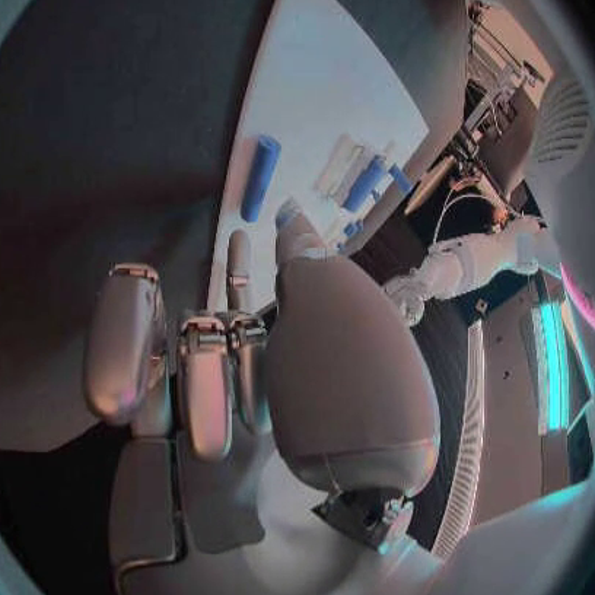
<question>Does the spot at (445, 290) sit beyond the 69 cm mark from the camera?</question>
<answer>No.</answer>
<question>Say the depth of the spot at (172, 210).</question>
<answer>About 9.8 cm.</answer>
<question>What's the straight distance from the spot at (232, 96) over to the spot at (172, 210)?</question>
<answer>About 6.4 cm.</answer>
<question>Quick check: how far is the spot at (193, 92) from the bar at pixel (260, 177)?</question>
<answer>About 5.4 cm.</answer>
